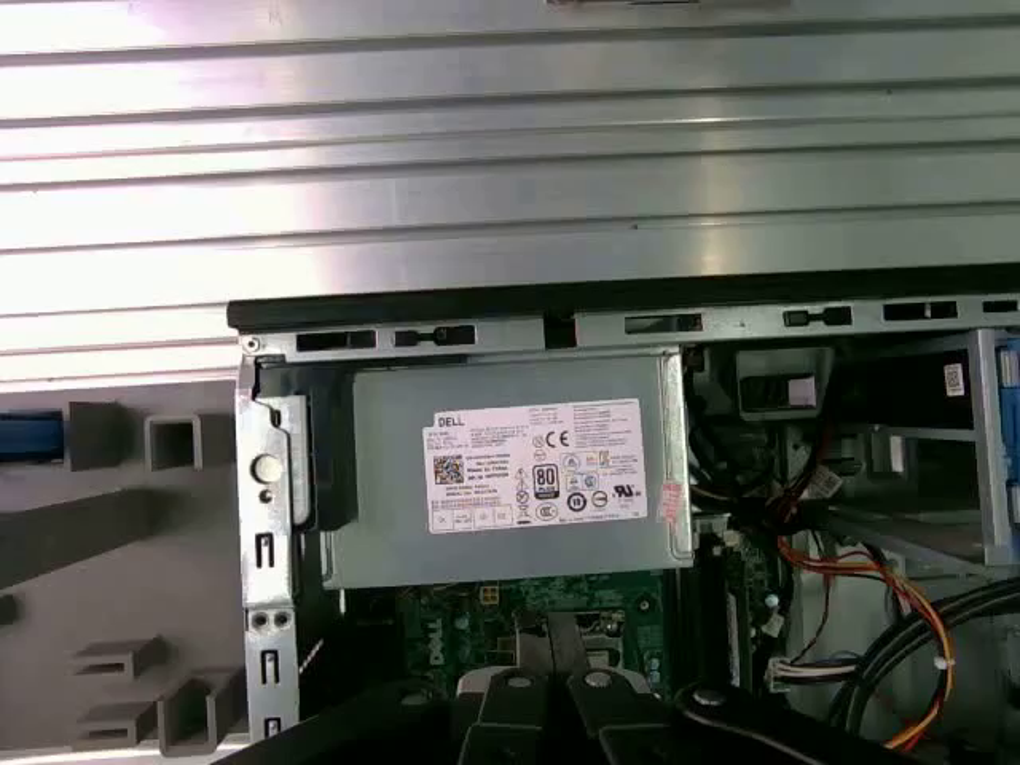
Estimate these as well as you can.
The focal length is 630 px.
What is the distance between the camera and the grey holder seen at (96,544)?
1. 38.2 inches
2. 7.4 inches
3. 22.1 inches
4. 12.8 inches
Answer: 4. 12.8 inches
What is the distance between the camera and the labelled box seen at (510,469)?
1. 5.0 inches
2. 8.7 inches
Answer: 2. 8.7 inches
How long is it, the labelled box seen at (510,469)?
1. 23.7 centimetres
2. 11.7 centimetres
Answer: 2. 11.7 centimetres
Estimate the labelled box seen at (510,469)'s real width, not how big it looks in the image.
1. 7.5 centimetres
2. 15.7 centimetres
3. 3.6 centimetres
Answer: 1. 7.5 centimetres
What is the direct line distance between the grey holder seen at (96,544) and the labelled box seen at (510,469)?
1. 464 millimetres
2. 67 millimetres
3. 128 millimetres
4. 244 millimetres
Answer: 4. 244 millimetres
